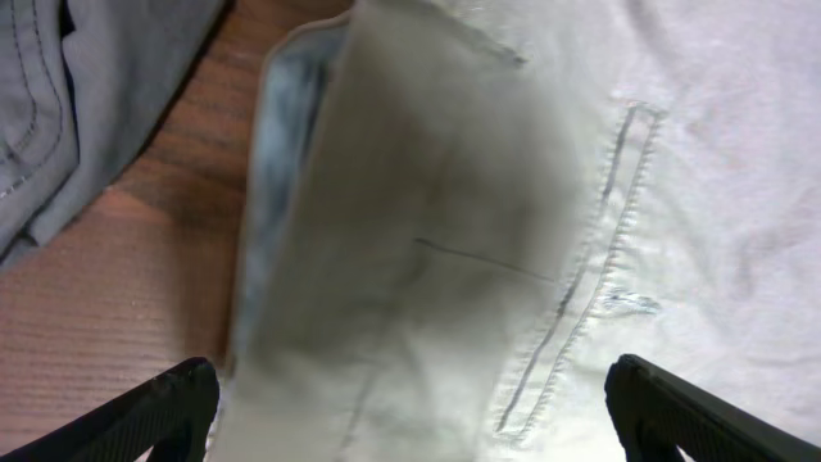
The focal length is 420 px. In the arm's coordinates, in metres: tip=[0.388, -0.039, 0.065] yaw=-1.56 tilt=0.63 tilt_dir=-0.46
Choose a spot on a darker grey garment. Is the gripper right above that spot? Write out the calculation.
Darker grey garment: pixel (95, 53)
Where the gripper would land: (352, 333)
Gap right in the picture ≈ -0.082 m
Gap up in the picture ≈ 0.087 m
Picture right, in the arm's axes = (cos(yaw), sin(yaw)) = (cos(-1.56), sin(-1.56)) = (0.011, -1.000)
Picture up, in the arm's axes = (-sin(yaw), cos(yaw)) = (1.000, 0.011)
Move = gap right * picture right + gap up * picture up = -0.082 * (0.011, -1.000) + 0.087 * (1.000, 0.011) = (0.086, 0.083) m
Goal = tip + move = (0.388, -0.039) + (0.086, 0.083) = (0.474, 0.044) m
Distance to move = sqrt(0.086^2 + 0.083^2) = 0.120 m
Lined up (within 0.02 m)? 0.120 >= 0.02, so no
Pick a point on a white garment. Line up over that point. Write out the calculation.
White garment: pixel (557, 205)
Where the gripper would land: (352, 333)
Gap right in the picture ≈ 0.096 m
Gap up in the picture ≈ 0.056 m
Picture right, in the arm's axes = (cos(yaw), sin(yaw)) = (cos(-1.56), sin(-1.56)) = (0.011, -1.000)
Picture up, in the arm's axes = (-sin(yaw), cos(yaw)) = (1.000, 0.011)
Move = gap right * picture right + gap up * picture up = 0.096 * (0.011, -1.000) + 0.056 * (1.000, 0.011) = (0.057, -0.095) m
Goal = tip + move = (0.388, -0.039) + (0.057, -0.095) = (0.445, -0.134) m
Distance to move = sqrt(0.057^2 + (-0.095)^2) = 0.111 m
Lined up before the move (within 0.02 m)? 0.111 >= 0.02, so no
